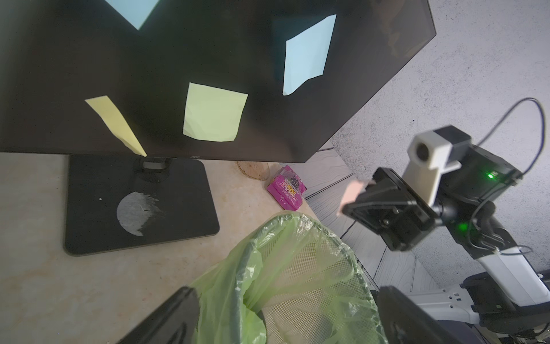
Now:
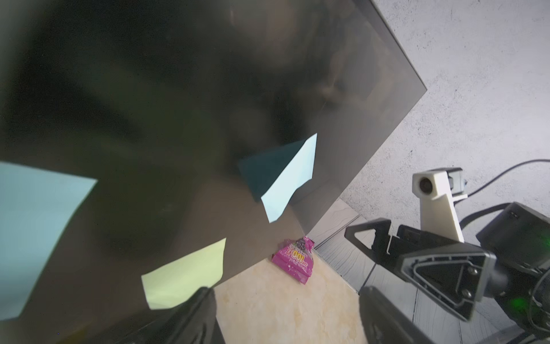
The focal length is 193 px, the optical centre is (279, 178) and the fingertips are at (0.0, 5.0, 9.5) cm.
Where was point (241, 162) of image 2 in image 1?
[275, 20]
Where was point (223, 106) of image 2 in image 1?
out of view
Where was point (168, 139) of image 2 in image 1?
out of view
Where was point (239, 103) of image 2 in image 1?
out of view
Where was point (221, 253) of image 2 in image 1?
[240, 110]
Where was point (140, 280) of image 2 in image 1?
[187, 86]
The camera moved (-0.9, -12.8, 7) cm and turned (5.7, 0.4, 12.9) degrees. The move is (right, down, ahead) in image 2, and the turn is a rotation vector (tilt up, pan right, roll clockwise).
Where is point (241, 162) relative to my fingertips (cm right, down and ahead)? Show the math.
Same point in image 1: (275, 20)
Lens distortion: small, but non-square pixels can throw off triangulation
Estimated depth ≈ 13.7 cm
Right of the camera = (x − centre x) × depth ÷ focal length = (241 − 279) × 13.7 ÷ 193 = -2.7 cm
Down from the camera = (y − centre y) × depth ÷ focal length = (162 − 178) × 13.7 ÷ 193 = -1.1 cm
From the fingertips = (right, down, depth) − fingertips = (-2.7, -1.1, 13.7) − (0.0, 5.0, 9.5) = (-2.7, -6.1, 4.2) cm
Is that point where the fingertips would close? no
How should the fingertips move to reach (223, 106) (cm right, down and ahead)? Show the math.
Same point in image 1: out of view, so can't triangulate
Estimated depth ≈ 9.9 cm
Right of the camera ≈ -2.8 cm
Down from the camera ≈ -3.5 cm
From the fingertips = (right, down, depth) − fingertips = (-2.8, -3.5, 9.9) − (0.0, 5.0, 9.5) = (-2.8, -8.5, 0.4) cm
Is that point where the fingertips would close? no
